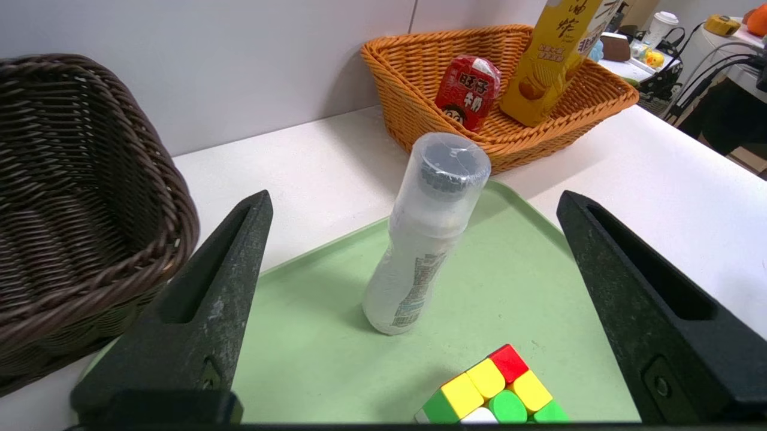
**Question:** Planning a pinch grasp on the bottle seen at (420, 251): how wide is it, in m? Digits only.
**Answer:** 0.037

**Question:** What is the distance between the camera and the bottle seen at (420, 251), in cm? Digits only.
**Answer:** 20.4

